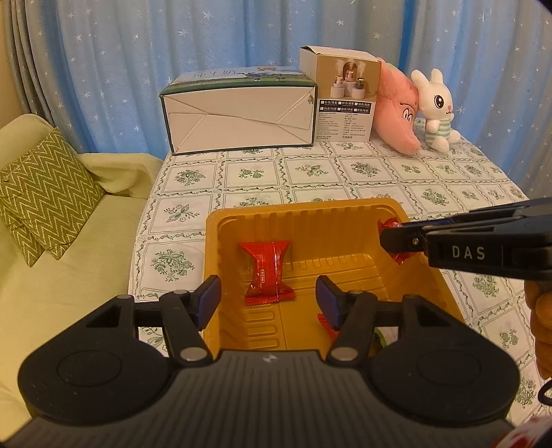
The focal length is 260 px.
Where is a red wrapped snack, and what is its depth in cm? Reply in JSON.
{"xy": [267, 272], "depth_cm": 24.5}
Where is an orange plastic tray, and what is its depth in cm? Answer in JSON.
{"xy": [304, 214], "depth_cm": 26.3}
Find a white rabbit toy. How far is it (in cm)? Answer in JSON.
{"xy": [435, 110], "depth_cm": 43.9}
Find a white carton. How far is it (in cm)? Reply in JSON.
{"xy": [238, 114], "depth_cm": 42.5}
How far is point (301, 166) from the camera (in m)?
0.429
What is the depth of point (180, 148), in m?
0.448
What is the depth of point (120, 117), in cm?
85.5
